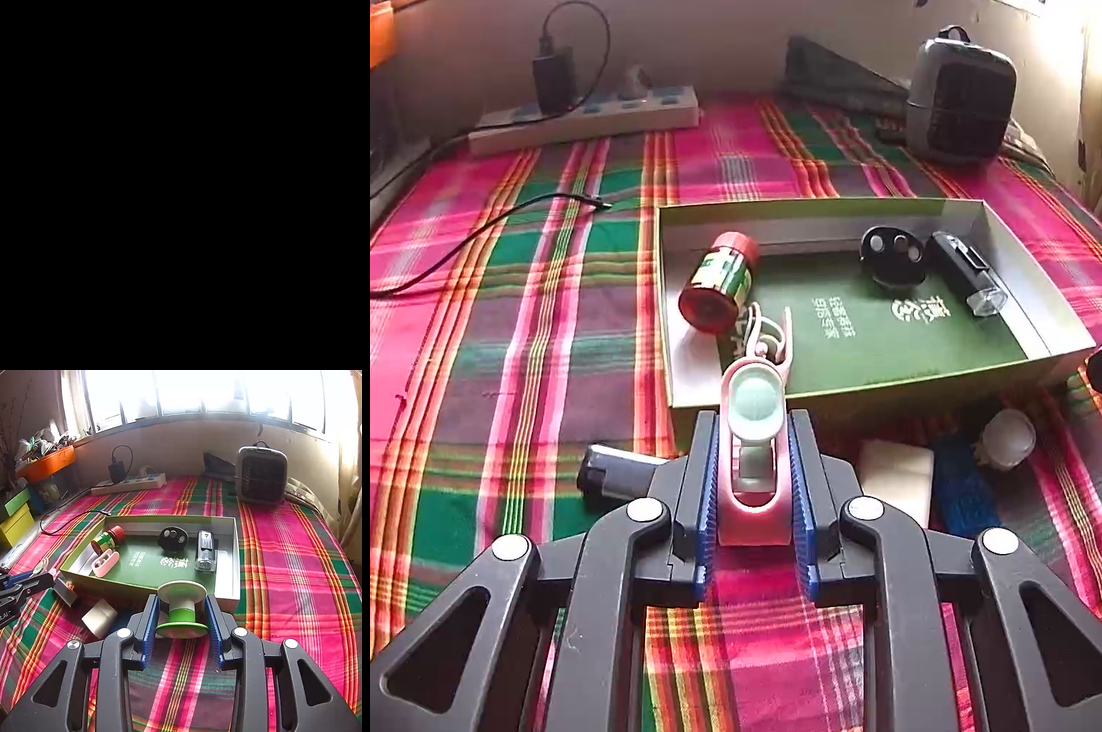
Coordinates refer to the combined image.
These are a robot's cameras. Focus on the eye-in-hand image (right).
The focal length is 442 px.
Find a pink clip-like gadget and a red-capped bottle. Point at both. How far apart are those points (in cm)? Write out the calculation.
Pink clip-like gadget: pixel (752, 454), depth ≈ 10.6 cm
Red-capped bottle: pixel (717, 283), depth ≈ 21.7 cm
Offset across the image ≈ 5.2 cm
Depth offset = 21.7 - 10.6 = 11.1 cm
Distance = √(offset across the image² + depth offset²) = √(5.2² + 11.1²) = 12.3 cm
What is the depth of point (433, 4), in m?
0.343
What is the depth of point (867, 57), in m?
0.506
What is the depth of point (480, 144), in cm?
38.8
